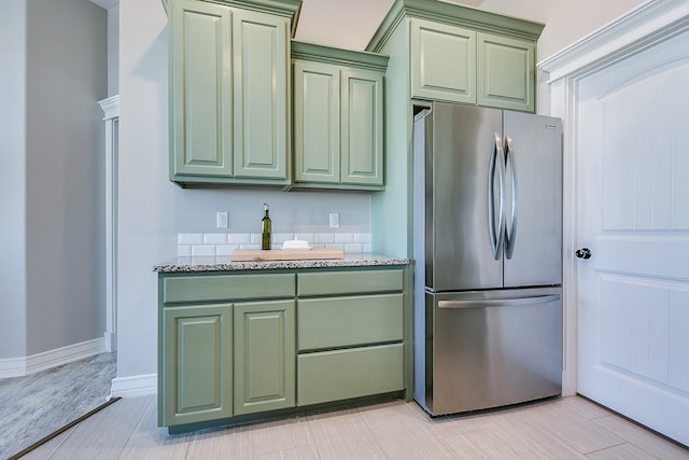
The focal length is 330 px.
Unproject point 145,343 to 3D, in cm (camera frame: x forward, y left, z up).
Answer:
(232, 139, -79)

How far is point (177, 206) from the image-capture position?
2373 mm

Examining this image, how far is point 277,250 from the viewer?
7.70 ft

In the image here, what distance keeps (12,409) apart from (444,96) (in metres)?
3.42

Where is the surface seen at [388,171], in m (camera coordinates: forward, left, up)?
(2.48, -0.32, 0.43)

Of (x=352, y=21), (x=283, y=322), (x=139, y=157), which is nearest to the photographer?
(x=283, y=322)

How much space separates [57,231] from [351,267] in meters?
2.64

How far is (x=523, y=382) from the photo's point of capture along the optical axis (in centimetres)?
209

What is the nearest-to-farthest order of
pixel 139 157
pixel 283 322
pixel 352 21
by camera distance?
pixel 283 322 → pixel 139 157 → pixel 352 21

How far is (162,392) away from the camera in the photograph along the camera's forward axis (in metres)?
1.75

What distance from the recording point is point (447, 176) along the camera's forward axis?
196 cm

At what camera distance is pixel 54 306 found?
284cm

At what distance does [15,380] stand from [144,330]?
1181mm

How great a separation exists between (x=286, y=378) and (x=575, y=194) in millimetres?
2177

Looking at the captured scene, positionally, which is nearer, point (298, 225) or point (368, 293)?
point (368, 293)

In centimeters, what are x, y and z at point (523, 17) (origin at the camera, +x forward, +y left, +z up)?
(253, -136, 161)

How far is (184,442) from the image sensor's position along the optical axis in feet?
5.81

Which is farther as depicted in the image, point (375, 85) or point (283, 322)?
point (375, 85)

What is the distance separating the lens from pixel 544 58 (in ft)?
7.70

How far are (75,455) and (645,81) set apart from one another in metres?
3.58

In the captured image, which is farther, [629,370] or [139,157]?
[139,157]

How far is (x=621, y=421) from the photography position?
1932 millimetres

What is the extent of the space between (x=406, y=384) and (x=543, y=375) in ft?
2.86
